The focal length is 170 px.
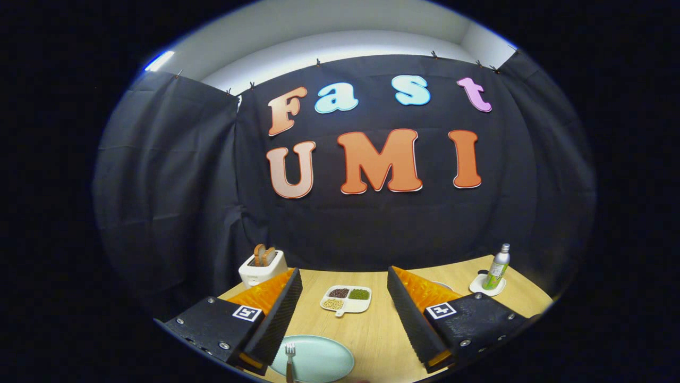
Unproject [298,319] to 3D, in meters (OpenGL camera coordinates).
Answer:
(-0.138, -0.424, -0.394)

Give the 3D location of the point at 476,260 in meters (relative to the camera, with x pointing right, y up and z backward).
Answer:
(0.623, -0.337, -0.592)

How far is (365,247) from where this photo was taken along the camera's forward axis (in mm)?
834

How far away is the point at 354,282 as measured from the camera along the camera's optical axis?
0.64 m

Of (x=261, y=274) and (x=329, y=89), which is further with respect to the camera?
(x=329, y=89)

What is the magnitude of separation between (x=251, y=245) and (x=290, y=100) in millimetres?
1125

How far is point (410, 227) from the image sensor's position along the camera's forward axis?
758 millimetres

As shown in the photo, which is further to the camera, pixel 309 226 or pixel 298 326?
pixel 309 226

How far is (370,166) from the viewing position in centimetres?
77.5

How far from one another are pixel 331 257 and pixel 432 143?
84.0 centimetres

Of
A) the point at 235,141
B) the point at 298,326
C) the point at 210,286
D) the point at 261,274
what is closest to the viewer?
the point at 298,326

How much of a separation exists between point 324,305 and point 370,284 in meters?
0.22

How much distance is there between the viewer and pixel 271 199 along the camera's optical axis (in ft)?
3.23

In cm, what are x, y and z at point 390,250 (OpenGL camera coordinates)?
(22.6, -29.4, -79.7)

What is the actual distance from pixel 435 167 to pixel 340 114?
54.8 centimetres

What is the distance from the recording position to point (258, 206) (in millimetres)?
1036

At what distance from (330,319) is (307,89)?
49.21 inches

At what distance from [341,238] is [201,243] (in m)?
0.90

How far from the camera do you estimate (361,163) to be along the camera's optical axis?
0.78 m

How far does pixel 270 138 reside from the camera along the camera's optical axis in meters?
0.94

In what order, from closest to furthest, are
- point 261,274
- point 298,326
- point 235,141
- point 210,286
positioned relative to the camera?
point 298,326, point 261,274, point 210,286, point 235,141

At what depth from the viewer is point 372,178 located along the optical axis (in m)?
0.78

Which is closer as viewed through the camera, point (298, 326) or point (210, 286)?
point (298, 326)
